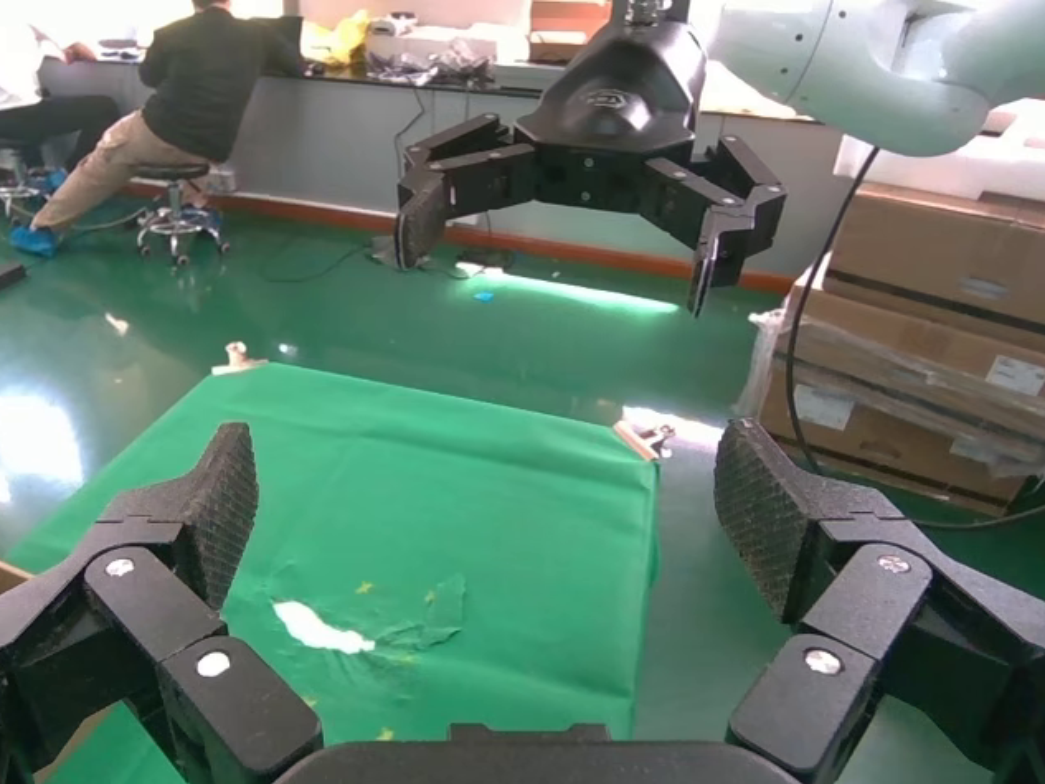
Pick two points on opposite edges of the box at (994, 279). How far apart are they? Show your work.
Actual span ≈ 30.9 cm
Edge pixels: (980, 333), (1017, 200)
Span in the image = √((1017 − 980)² + (333 − 200)²) = 138 px
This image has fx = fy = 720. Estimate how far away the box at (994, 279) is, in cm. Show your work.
Distance from the camera = focal length × actual span / span in the image = 720 × 30.9 / 138 = 161.2 cm
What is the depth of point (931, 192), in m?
1.710
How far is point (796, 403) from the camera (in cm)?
199.2
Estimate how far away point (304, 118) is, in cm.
353.5
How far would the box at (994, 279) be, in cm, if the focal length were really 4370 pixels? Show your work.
Distance from the camera = focal length × actual span / span in the image = 4370 × 30.9 / 138 = 978.5 cm
